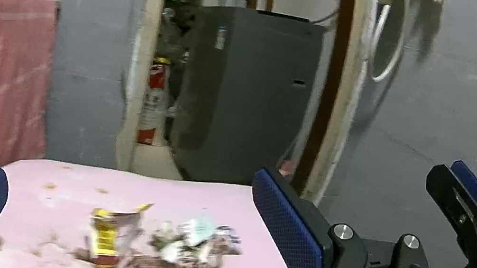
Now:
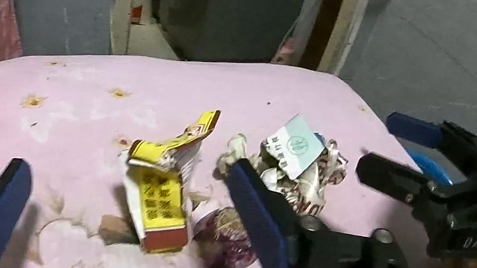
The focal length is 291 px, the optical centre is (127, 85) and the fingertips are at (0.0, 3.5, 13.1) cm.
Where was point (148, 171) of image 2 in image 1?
[100, 223]
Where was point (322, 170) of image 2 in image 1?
[212, 244]
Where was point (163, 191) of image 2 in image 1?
[105, 234]
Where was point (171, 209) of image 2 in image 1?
[110, 244]
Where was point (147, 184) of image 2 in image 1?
[99, 230]
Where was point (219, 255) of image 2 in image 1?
out of view
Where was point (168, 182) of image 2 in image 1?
[109, 230]
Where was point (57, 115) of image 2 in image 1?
[62, 196]
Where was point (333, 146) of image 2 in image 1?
[220, 230]
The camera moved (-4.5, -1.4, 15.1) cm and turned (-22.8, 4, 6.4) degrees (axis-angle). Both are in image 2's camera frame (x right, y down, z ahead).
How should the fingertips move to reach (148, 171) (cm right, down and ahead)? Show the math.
Same point in image 1: (100, 223)
Lens distortion: too large to triangulate
Estimated depth ≈ 13.4 cm
Right of the camera = (x − centre x) × depth / focal length = (148 − 127) × 13.4 / 291 = 1.0 cm
Down from the camera = (y − centre y) × depth / focal length = (171 − 85) × 13.4 / 291 = 4.0 cm
Offset = (right, down, depth) − fingertips = (1.0, 4.0, 13.4) − (0.0, 3.5, 13.1) = (1.0, 0.5, 0.3) cm
Between the fingers? yes
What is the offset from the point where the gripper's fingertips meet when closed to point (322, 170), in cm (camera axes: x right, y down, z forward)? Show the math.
Same point in image 1: (212, 244)
Lens distortion: too large to triangulate
Estimated depth ≈ 14.6 cm
Right of the camera ≈ 12.2 cm
Down from the camera ≈ 5.3 cm
Offset = (right, down, depth) − fingertips = (12.2, 5.3, 14.6) − (0.0, 3.5, 13.1) = (12.2, 1.8, 1.5) cm
Between the fingers? no
